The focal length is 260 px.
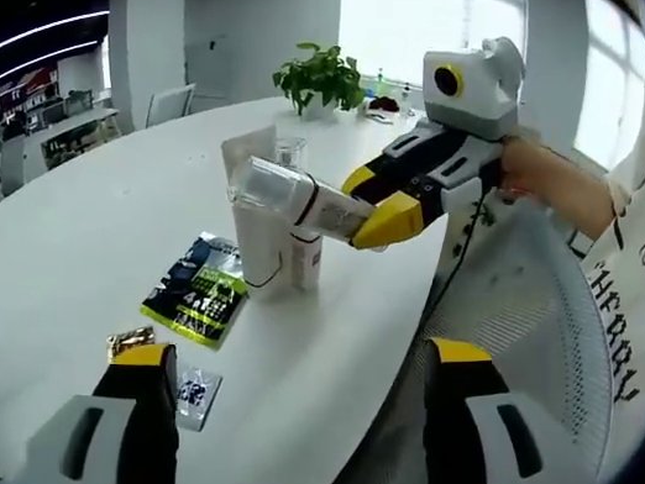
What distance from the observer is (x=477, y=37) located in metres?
1.45

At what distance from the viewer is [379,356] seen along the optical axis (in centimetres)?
25.1

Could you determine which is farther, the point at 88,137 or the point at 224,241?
the point at 88,137

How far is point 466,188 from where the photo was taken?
0.496 feet

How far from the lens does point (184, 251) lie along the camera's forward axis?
1.109 feet

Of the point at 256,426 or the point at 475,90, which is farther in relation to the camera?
the point at 256,426

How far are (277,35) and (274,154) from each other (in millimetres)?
2863

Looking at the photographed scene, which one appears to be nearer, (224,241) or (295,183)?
(295,183)

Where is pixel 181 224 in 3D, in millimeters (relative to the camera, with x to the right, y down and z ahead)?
(-232, -27, 385)

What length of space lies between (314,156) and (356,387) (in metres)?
0.57

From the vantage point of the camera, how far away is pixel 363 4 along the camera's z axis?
167.6cm

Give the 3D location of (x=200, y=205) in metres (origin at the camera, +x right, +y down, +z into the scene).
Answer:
(-0.219, -0.064, 0.433)

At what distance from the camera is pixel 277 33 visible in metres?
2.10

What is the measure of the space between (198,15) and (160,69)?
116.7cm

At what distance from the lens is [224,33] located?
2.24 meters

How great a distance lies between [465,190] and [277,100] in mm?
1513

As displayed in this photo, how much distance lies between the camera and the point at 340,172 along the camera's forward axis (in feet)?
1.95

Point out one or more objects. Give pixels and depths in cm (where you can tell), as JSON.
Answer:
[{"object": "white table", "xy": [84, 251], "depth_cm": 30.0}, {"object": "small gold packet", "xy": [130, 341], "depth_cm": 21.6}, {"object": "clear wrapper", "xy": [195, 393]}, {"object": "potted plant", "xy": [319, 80], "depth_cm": 85.3}]
